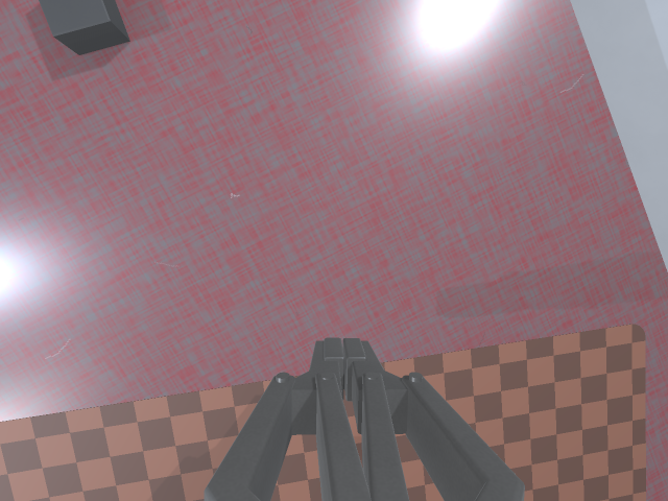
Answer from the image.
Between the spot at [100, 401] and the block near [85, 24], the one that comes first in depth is the block near [85, 24].
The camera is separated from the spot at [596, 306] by 223 millimetres.
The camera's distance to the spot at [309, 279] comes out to 202 millimetres.
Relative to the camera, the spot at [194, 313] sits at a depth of 197 millimetres.
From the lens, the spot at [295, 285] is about 202 millimetres away.
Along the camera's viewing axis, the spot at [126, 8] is 177 millimetres out.
